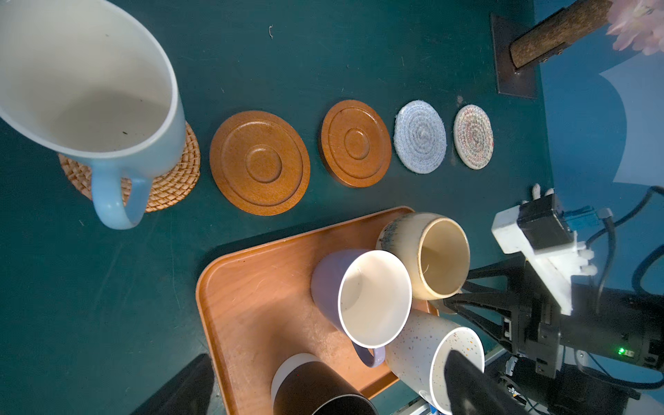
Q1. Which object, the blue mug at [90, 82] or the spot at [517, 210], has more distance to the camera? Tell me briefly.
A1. The spot at [517, 210].

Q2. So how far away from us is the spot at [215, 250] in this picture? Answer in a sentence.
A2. The spot at [215, 250] sits about 24.5 centimetres away.

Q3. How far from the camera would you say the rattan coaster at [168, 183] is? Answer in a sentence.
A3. It's about 22.4 centimetres away.

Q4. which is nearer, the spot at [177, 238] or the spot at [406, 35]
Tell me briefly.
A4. the spot at [177, 238]

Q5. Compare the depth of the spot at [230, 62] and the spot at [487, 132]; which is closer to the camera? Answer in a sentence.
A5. The closer one is the spot at [230, 62].

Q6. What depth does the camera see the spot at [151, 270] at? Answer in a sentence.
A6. The camera is 22.2 centimetres from the spot at [151, 270].

